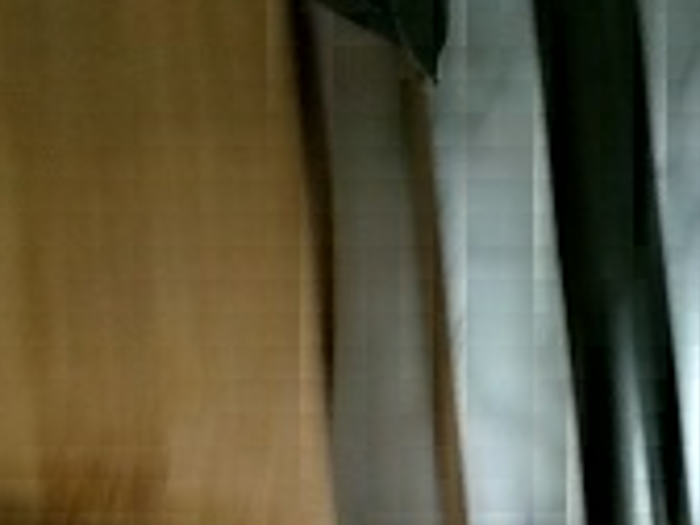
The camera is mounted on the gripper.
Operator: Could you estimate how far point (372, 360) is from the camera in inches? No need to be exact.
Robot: 10 inches
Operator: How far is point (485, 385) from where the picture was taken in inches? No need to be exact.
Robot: 13 inches
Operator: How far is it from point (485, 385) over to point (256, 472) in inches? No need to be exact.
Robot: 5 inches
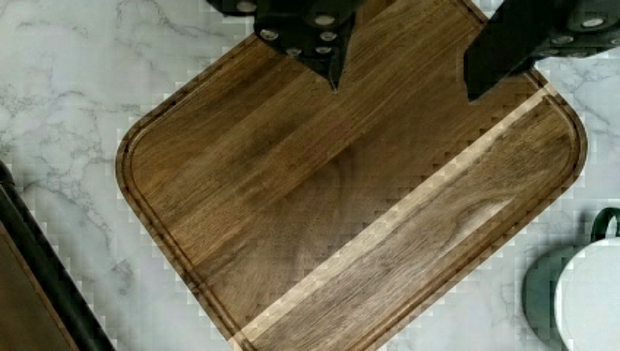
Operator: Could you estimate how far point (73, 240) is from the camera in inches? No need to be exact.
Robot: 18 inches
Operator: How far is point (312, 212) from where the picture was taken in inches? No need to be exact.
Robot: 17 inches
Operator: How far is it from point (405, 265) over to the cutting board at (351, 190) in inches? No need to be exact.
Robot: 3 inches
